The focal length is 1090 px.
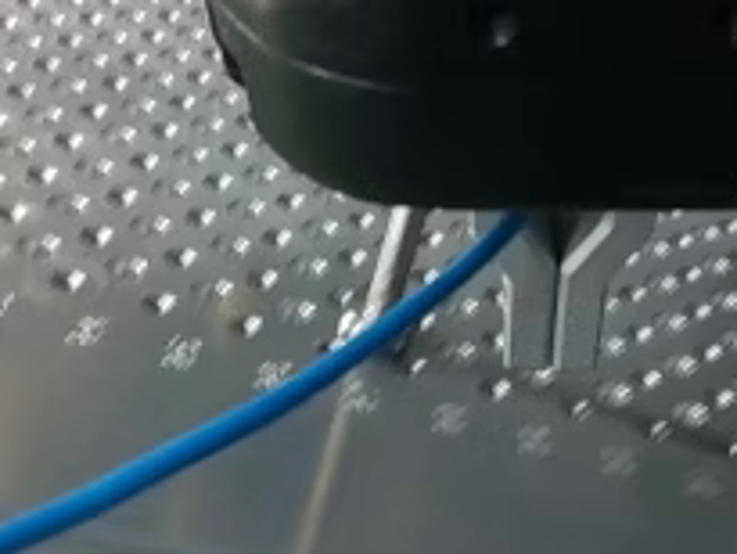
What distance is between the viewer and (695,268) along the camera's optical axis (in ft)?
1.075

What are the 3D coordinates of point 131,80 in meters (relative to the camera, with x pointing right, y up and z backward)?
(-0.071, 0.059, -0.340)

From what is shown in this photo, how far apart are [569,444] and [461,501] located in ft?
0.118

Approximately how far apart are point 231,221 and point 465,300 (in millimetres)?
64

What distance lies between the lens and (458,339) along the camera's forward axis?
0.268m

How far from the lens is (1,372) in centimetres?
22.4

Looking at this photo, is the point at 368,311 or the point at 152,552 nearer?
the point at 152,552

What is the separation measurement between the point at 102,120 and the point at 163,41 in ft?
0.211

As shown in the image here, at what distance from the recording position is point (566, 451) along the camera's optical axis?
0.242m

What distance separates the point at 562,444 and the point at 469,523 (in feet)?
0.123

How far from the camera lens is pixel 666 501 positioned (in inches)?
9.26

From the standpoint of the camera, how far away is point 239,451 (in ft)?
0.719

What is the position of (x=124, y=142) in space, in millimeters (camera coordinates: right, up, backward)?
(-67, 37, -310)

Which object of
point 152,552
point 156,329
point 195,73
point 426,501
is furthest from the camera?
point 195,73

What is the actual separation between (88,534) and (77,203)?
0.110 meters

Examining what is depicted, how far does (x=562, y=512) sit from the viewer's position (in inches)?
8.86

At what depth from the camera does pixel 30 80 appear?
0.325 metres

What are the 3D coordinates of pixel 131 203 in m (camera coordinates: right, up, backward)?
(-0.060, 0.019, -0.284)

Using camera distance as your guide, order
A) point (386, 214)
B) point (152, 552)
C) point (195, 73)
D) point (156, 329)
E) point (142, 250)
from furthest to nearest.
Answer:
1. point (195, 73)
2. point (386, 214)
3. point (142, 250)
4. point (156, 329)
5. point (152, 552)

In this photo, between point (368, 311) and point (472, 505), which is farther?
point (368, 311)

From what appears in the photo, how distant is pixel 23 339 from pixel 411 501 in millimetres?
87

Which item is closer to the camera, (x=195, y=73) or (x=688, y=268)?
(x=688, y=268)

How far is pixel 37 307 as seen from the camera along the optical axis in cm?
24.2
